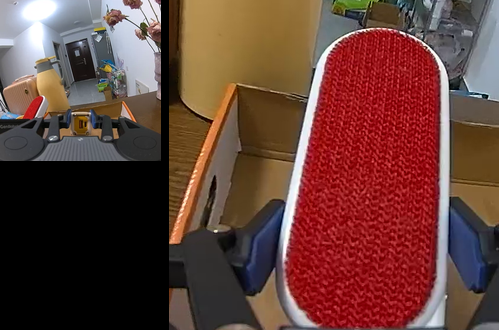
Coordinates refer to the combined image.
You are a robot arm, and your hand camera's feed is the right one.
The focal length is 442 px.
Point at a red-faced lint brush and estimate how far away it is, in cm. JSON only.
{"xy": [369, 178], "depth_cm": 14.0}
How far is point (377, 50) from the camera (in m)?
0.177
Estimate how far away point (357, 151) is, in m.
0.146
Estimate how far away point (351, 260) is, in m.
0.122
